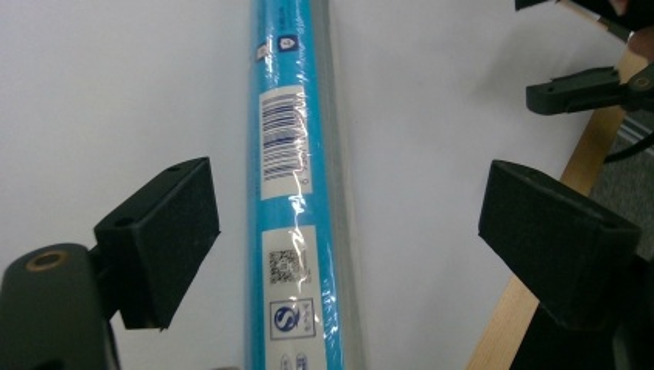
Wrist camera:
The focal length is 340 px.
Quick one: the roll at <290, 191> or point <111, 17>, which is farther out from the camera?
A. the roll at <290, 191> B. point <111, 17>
B

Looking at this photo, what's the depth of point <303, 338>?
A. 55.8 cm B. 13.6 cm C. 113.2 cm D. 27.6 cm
B

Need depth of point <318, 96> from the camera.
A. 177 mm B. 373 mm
A

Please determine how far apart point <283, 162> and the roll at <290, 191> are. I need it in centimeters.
1.6 cm

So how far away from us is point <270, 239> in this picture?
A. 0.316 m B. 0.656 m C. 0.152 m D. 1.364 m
C

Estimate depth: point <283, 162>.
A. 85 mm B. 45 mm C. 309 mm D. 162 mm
D

